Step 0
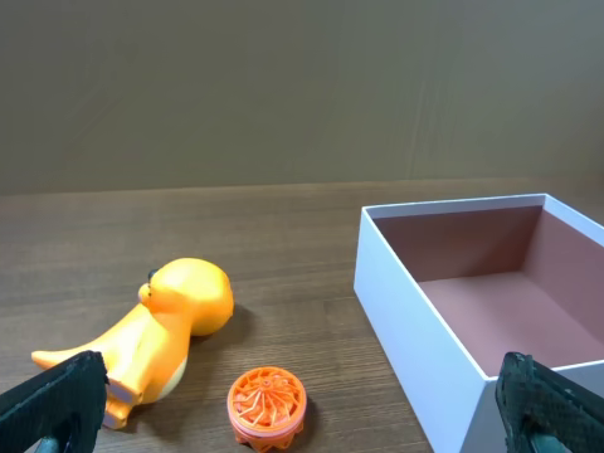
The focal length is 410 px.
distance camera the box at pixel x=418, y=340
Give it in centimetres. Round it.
27 cm

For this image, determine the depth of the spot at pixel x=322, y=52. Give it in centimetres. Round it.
55 cm

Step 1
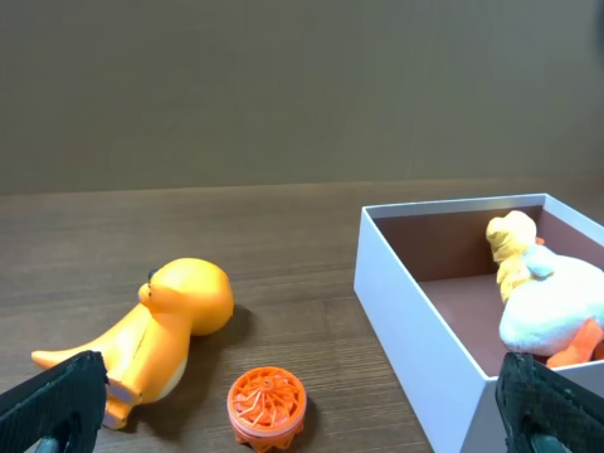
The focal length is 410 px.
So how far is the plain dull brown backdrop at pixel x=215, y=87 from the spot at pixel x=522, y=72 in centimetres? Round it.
45 cm

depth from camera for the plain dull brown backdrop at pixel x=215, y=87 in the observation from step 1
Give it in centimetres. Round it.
56 cm

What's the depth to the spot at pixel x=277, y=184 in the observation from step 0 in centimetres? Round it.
63 cm

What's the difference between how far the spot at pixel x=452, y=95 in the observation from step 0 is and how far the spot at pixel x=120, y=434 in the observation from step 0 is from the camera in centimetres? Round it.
34 cm

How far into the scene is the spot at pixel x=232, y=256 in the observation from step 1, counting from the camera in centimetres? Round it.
46 cm

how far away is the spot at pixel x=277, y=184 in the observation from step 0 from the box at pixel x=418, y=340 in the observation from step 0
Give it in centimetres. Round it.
41 cm

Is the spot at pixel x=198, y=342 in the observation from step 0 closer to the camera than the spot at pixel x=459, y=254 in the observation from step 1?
yes

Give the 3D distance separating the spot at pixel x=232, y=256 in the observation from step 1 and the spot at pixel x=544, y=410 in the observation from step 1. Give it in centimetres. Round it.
40 cm

